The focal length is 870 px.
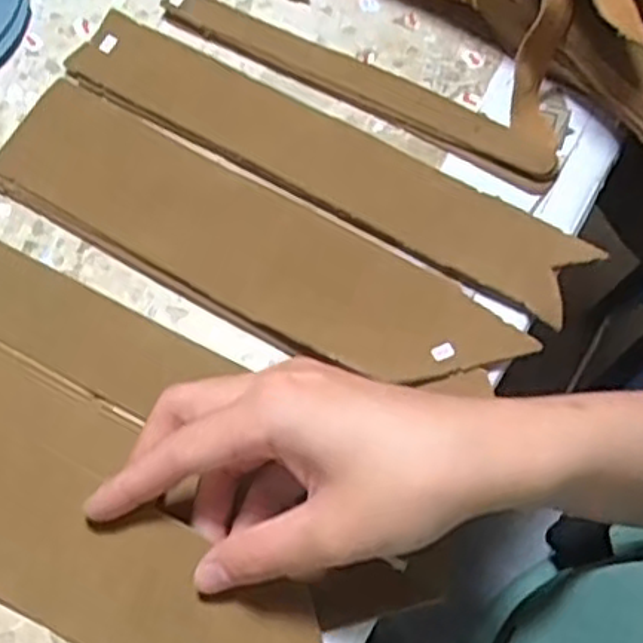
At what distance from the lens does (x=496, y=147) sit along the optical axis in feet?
1.250

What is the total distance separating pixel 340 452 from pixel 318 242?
0.380ft

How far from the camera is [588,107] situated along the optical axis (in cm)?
39.8

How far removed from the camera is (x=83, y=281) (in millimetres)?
362

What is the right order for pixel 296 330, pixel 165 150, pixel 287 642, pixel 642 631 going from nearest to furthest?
pixel 642 631, pixel 287 642, pixel 296 330, pixel 165 150

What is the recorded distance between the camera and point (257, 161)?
37.8cm

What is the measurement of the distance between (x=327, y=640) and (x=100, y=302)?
0.531ft

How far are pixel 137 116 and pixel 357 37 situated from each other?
4.36 inches

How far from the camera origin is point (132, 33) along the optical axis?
15.94 inches

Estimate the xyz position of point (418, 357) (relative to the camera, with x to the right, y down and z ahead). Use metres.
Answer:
(0.038, 0.014, 0.342)

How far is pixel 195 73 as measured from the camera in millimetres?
392

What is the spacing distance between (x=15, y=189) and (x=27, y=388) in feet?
0.298

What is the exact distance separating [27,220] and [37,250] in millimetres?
16

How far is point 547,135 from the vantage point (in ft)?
1.268

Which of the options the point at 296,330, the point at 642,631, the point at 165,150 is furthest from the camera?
the point at 165,150

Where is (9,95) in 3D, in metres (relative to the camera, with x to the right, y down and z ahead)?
(-0.144, -0.104, 0.397)

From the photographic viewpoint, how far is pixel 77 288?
0.359 m

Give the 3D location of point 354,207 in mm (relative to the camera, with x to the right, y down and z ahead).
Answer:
(14, -48, 369)

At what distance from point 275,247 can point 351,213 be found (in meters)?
0.037

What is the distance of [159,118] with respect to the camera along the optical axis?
1.262ft

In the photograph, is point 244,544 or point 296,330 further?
point 296,330

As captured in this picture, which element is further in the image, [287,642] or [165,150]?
[165,150]

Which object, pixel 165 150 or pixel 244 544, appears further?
pixel 165 150
